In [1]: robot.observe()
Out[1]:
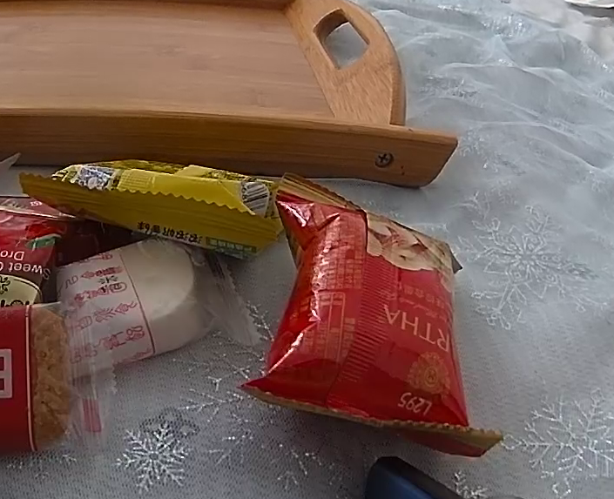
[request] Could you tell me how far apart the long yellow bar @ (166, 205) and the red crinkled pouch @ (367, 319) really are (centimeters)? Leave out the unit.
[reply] 6.4
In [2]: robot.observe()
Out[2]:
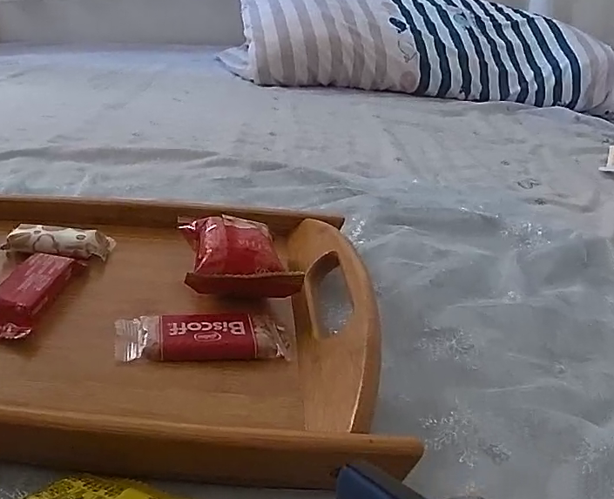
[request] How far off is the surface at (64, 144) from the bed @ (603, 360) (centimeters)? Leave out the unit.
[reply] 52.7
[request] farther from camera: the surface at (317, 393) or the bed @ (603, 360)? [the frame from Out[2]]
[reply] bed @ (603, 360)
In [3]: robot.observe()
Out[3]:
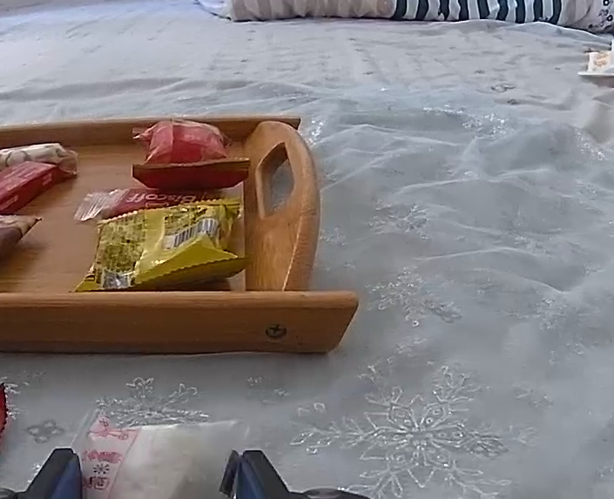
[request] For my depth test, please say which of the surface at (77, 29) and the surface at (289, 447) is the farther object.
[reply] surface at (77, 29)
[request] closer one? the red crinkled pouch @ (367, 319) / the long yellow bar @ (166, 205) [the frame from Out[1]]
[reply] red crinkled pouch
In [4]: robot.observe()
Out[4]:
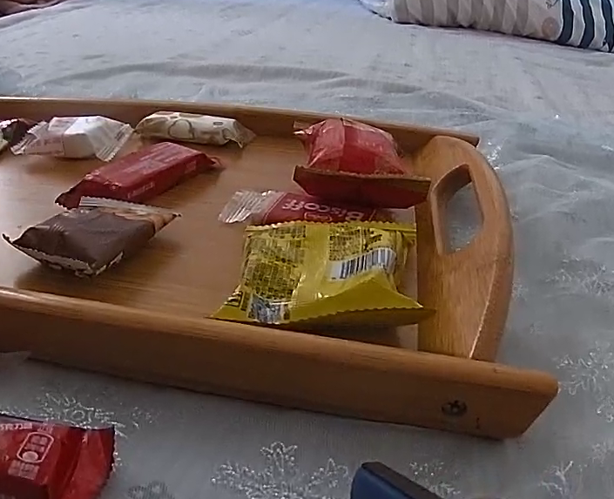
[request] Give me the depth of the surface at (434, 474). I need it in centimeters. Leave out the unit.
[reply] 17.8
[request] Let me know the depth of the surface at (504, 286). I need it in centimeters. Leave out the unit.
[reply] 22.1
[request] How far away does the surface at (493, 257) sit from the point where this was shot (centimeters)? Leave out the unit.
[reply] 23.4
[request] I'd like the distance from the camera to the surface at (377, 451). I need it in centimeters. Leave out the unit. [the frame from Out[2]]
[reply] 23.3
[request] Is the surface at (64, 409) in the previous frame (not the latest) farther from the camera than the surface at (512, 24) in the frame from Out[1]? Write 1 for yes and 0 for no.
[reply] 0
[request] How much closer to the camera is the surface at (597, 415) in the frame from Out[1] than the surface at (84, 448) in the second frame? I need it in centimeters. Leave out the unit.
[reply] 4.7
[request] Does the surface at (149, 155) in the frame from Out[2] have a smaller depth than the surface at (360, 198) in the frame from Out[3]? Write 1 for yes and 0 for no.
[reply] 0
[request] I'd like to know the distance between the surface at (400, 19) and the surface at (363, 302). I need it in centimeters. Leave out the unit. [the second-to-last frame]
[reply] 101.5
